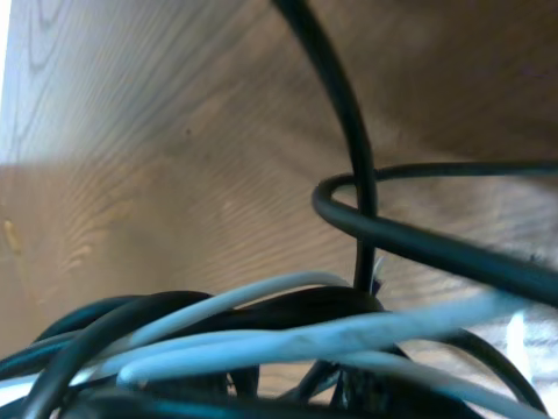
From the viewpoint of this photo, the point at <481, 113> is 12.7 cm away.
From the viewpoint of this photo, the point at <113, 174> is 35.9 cm away.
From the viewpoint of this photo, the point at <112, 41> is 30.3 cm away.
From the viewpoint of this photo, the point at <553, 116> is 11.4 cm away.
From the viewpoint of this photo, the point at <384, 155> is 15.7 cm away.
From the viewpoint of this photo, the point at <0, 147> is 72.5 cm away.
